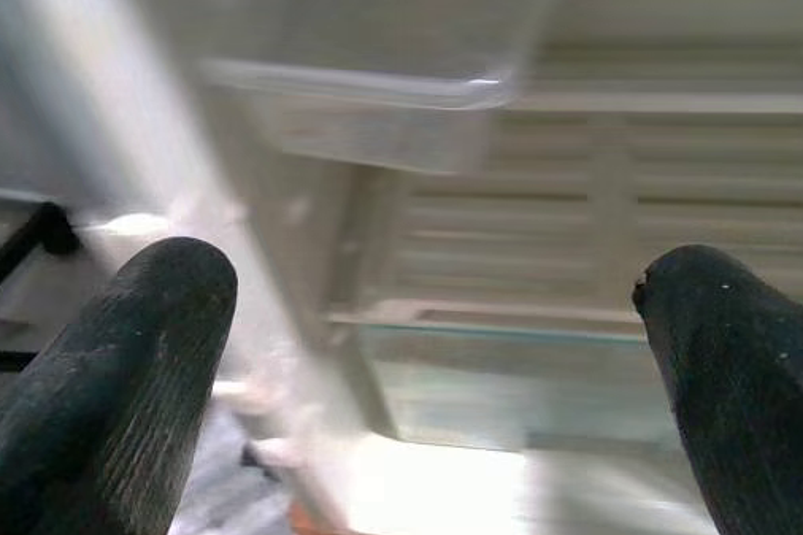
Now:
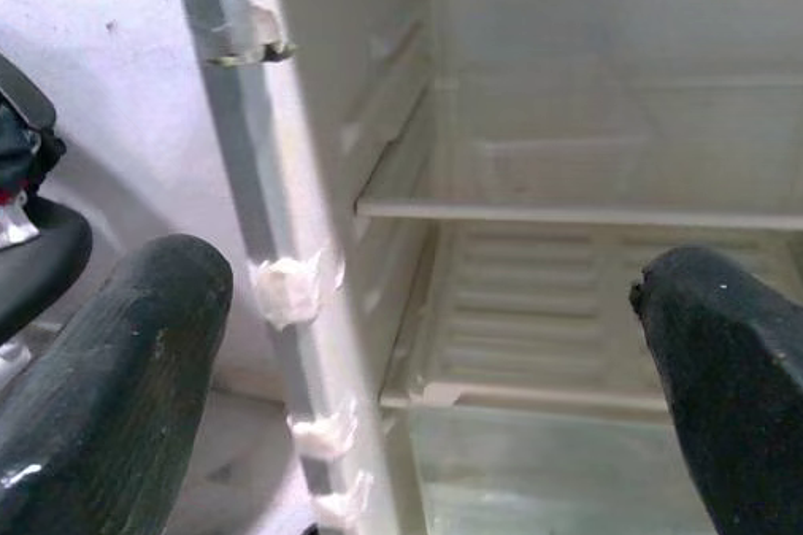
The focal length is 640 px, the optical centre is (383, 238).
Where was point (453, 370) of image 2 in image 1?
[410, 278]
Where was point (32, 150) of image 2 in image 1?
out of view
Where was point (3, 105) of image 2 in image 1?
out of view
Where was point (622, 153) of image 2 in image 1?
out of view
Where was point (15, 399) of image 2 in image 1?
on the gripper
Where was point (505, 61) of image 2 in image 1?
out of view
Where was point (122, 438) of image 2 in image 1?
on the gripper
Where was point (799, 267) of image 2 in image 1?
out of view
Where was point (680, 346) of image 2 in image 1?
on the gripper
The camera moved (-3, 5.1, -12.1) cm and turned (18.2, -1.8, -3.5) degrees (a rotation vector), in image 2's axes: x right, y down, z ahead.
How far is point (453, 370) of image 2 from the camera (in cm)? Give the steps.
Match in image 1: (410, 278)
Lens distortion: small
With the camera's turn undone = (410, 278) rotated by (-18.2, 1.8, 3.5) degrees = (424, 496)
Disparity in y = 496 - 370 = 126 px
Pixels from centre = 496 - 238 = 258 px
Depth = (focal length * move down - pixels from centre * move ahead) / disparity = (640 * 5.1 - 258 * (-12.1)) / 126 = (3264 - (-3121.8)) / 126 = 6385.8 / 126 = 50.7 cm
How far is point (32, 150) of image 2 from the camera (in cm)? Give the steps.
Match in image 1: out of view, so can't triangulate
Depth ≈ 77.5 cm
